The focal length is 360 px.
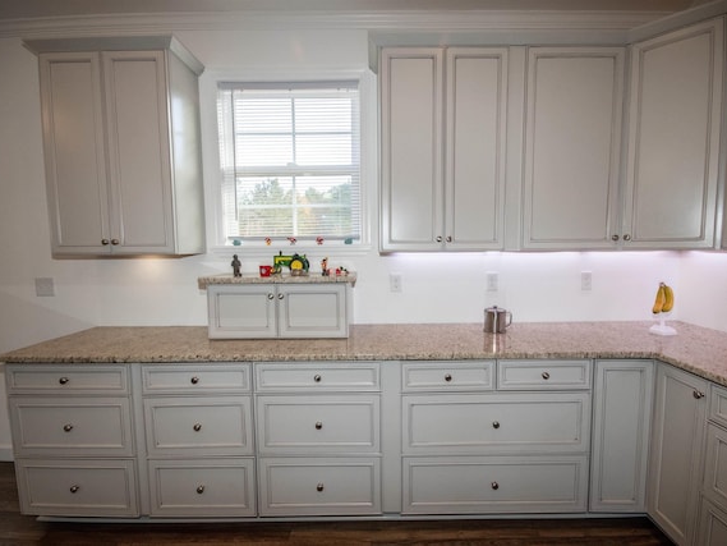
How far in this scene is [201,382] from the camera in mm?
1925

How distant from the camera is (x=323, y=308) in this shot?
2135 mm

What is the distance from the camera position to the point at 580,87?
6.58ft

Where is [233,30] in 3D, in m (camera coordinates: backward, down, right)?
(-2.36, -1.56, -0.83)

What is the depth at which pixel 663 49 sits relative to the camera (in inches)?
74.4

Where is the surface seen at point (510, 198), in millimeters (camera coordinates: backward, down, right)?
(-2076, -431, 858)

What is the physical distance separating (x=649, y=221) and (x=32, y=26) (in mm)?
3972

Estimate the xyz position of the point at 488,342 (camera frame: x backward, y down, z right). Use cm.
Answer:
(-202, 39, 71)

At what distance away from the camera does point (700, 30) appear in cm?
178

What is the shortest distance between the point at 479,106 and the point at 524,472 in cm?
202

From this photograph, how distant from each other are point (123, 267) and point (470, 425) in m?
2.43

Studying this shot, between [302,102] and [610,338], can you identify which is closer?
[610,338]

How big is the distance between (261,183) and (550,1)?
2118 millimetres

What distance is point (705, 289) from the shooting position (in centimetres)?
220

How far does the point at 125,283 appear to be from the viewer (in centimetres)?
254

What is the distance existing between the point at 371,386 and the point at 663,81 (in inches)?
89.6

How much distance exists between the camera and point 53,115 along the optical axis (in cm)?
211

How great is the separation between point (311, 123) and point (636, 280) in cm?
245

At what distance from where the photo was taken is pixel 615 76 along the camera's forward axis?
6.54ft

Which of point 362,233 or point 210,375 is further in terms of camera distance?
point 362,233
